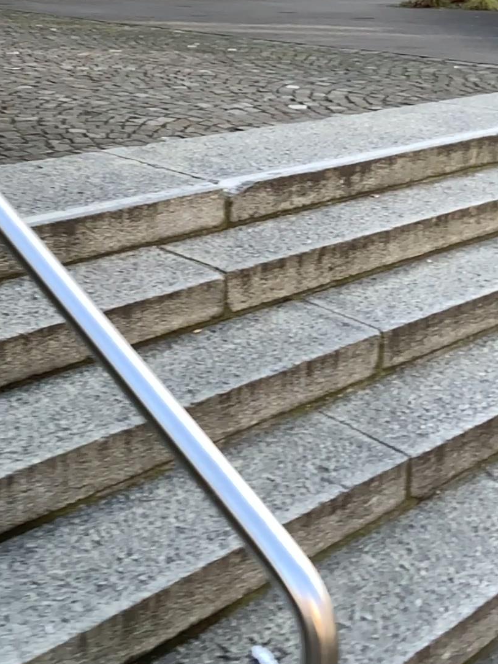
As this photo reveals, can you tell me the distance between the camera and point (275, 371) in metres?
2.60

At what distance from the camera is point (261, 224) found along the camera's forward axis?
3252 mm

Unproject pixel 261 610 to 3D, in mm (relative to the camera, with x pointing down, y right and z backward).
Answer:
(589, 25, -2131)

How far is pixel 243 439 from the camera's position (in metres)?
2.43

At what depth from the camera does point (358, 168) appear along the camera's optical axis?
378cm

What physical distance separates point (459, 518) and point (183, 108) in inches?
99.5

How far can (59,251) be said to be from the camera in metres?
2.76

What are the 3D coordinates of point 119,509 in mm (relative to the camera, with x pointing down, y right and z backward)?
(392, -289, -2180)

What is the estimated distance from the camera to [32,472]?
81.1 inches

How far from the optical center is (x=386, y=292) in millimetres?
3162

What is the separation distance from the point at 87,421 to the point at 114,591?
0.45 metres

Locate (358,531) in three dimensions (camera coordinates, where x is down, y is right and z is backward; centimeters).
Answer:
(48, 26, -241)

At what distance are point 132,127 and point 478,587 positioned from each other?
2413 millimetres

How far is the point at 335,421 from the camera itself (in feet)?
8.66

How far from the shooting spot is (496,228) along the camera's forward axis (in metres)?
3.76
